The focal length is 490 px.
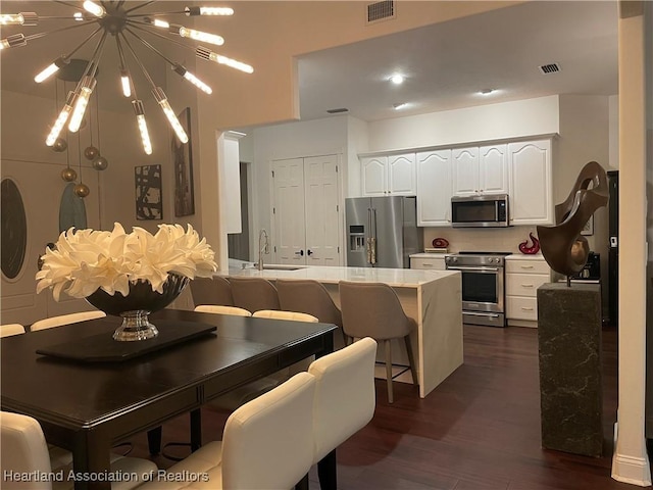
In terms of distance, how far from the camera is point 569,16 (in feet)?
11.9

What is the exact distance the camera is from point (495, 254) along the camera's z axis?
20.8ft

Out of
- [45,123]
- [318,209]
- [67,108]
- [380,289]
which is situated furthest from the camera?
[318,209]

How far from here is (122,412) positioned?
138cm

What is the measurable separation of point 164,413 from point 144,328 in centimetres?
65

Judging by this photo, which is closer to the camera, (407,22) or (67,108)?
(67,108)

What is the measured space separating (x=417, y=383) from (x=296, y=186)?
13.9ft

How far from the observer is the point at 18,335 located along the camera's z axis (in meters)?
2.34

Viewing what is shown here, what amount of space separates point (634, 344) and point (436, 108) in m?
4.81

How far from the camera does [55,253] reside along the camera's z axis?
1831 mm

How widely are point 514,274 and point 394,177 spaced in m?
2.14

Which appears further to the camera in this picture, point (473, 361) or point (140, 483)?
point (473, 361)

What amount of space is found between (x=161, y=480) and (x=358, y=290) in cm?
211

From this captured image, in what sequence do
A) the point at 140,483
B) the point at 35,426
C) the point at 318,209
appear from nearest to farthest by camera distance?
the point at 35,426
the point at 140,483
the point at 318,209

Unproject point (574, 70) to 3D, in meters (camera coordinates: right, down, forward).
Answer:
(2.52, -1.76, 5.00)

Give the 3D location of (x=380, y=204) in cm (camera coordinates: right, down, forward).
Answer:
(72, -54, 667)

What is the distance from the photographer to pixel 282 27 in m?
4.32

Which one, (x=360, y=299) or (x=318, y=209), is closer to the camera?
(x=360, y=299)

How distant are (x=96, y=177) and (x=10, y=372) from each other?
4.93 metres

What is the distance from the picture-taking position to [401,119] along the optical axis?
7141 millimetres

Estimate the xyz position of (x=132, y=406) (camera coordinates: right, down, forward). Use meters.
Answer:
(-0.56, 0.46, 1.42)

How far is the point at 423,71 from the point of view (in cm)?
493

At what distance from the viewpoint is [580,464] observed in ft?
8.58
